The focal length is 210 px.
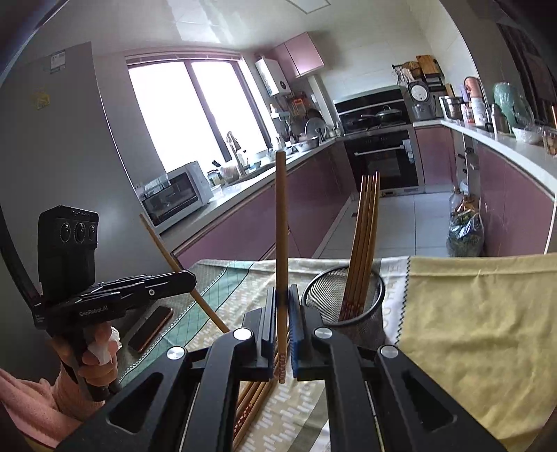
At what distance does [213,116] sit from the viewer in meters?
1.690

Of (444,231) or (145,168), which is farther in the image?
(444,231)

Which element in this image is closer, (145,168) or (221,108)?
(145,168)

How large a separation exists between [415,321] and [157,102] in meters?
1.934

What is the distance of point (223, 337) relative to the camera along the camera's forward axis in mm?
76

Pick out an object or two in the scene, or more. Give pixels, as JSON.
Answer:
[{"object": "yellow cloth", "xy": [470, 313]}]

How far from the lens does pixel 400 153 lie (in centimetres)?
184.7

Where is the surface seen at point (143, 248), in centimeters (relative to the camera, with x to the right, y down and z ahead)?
(-43.4, 2.2, 58.3)

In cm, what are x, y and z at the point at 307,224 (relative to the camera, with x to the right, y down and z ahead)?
(20.4, -12.1, 157.8)

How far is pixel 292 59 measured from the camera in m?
1.966

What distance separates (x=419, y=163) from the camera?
1781 millimetres

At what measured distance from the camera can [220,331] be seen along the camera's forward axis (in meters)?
0.354

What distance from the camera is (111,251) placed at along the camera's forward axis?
0.498 metres

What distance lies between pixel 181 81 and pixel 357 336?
216.2 cm

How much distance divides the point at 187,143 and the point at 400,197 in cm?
217.8

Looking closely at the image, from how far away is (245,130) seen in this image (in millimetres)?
2074

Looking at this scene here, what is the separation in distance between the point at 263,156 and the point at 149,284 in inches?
80.31
